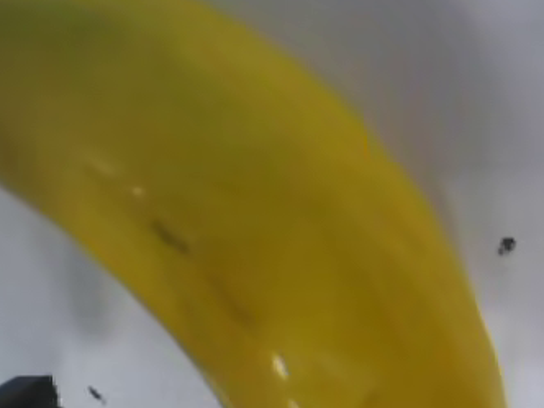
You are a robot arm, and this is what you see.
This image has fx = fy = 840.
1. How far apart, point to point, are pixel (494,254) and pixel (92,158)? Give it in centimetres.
Straight-line distance, pixel (494,254) to pixel (92,158): 6.2 cm.
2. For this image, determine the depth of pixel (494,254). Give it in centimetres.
The estimated depth of pixel (494,254) from the camera is 12.9 cm.
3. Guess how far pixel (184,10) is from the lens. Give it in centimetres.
Relative to the camera, pixel (184,10) sits at a depth of 11.8 cm.
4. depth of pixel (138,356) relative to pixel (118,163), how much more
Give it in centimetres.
Pixel (138,356) is farther from the camera than pixel (118,163) by 3.5 cm.
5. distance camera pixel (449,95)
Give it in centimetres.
The distance between the lens and pixel (449,95) is 12.2 cm.
